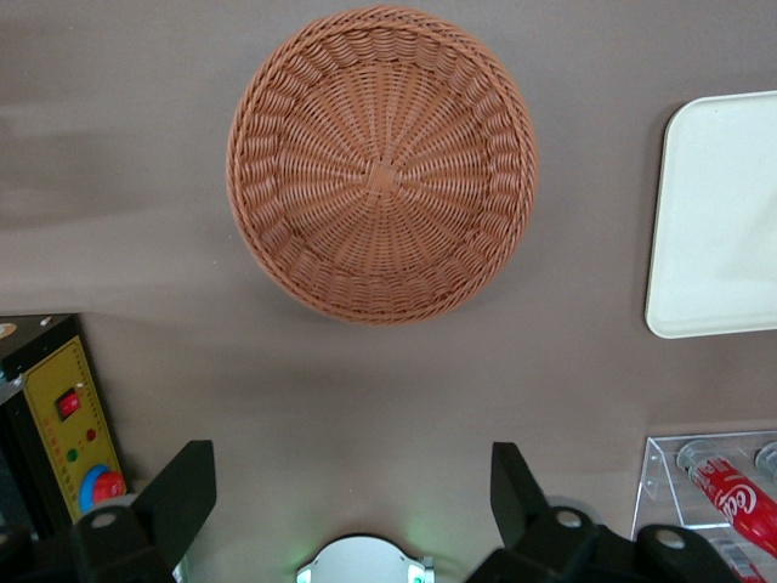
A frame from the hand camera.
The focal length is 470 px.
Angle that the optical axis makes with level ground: 70°
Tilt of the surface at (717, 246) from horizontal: 1°
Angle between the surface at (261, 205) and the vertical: 33°
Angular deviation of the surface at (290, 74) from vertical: 28°
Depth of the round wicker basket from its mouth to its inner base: 4.7 centimeters
